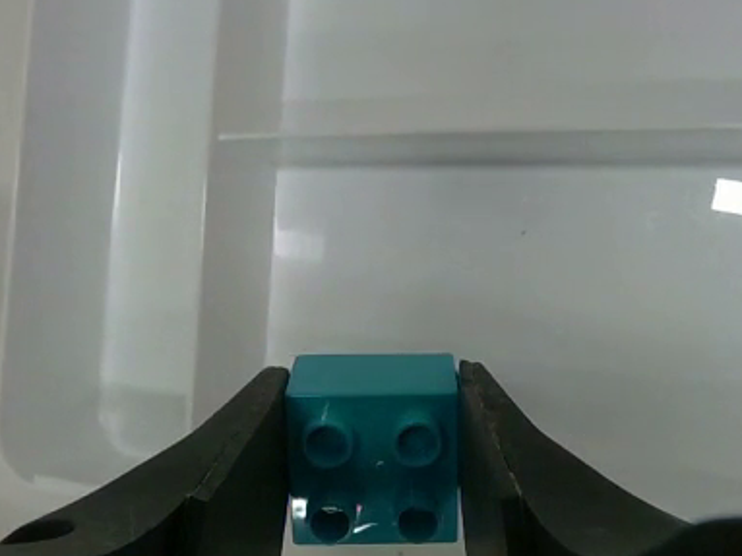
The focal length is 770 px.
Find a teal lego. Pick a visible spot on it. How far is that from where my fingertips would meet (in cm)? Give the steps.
Where the fingertips would meet: at (375, 383), depth: about 14.9 cm
Teal lego: at (374, 450), depth: about 13.0 cm
Ahead = object depth - fingertip depth = 13.0 - 14.9 = -1.9 cm
Right of the fingertips: about 0.0 cm
Down from the fingertips: about 0.9 cm
Distance = sqrt(ahead^2 + right^2 + down^2) = sqrt((-1.9)^2 + 0.0^2 + 0.9^2) = 2.1 cm
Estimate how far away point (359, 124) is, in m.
0.231
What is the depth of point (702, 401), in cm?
19.3
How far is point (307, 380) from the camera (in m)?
0.136
